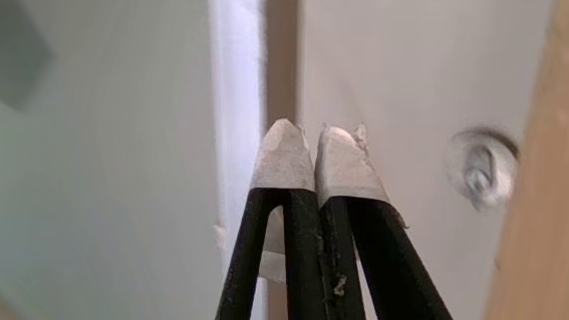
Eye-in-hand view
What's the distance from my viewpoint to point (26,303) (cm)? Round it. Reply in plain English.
Approximately 62cm.
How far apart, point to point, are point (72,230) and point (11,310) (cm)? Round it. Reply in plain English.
Estimated: 20cm.
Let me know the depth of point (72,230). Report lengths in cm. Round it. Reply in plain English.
Its depth is about 50cm.
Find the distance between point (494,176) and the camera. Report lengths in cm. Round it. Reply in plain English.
Depth: 46cm.
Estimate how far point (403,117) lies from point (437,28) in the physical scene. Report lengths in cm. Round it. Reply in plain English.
Looks like 7cm.
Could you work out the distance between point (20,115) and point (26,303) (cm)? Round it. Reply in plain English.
Estimated: 22cm.
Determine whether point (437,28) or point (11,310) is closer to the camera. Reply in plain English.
Should be point (437,28).
